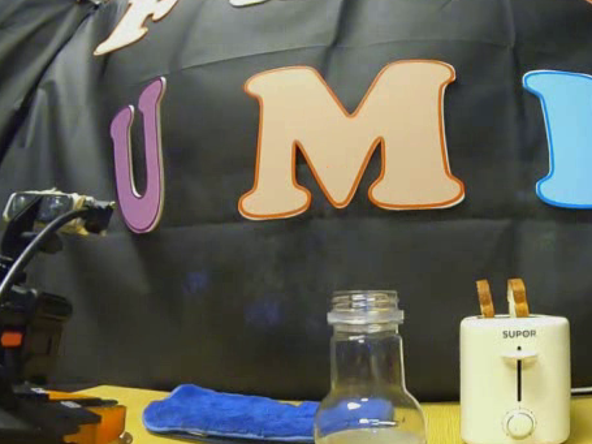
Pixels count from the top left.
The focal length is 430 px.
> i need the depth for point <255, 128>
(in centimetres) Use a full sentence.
From the viewpoint of this photo, point <255, 128> is 84.5 cm away.
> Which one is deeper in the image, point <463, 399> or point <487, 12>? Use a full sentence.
Out of point <487, 12> and point <463, 399>, the one further from the camera is point <487, 12>.
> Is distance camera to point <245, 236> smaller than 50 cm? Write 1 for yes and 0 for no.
0
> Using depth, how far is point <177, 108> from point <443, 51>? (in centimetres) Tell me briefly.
The distance from point <177, 108> to point <443, 51> is 57.9 cm.
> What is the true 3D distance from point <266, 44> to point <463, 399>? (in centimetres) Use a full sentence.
In the real scene, point <266, 44> and point <463, 399> are separated by 91.6 cm, point to point.
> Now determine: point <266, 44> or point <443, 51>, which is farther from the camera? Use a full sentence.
Seen from the camera, of point <266, 44> and point <443, 51> the further one is point <266, 44>.
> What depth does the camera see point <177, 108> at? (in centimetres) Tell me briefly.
Along the camera's viewing axis, point <177, 108> is 89.6 cm out.
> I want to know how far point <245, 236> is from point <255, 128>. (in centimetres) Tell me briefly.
The distance separating point <245, 236> and point <255, 128> is roughly 25.1 cm.
